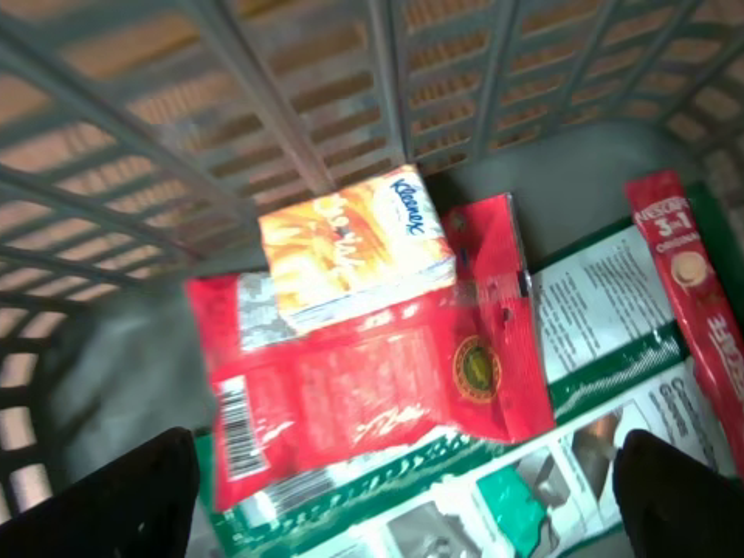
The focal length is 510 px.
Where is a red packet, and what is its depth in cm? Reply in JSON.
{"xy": [727, 374], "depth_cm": 24.0}
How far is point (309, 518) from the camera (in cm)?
24.2
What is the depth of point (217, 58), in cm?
11.7
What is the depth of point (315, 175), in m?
0.202
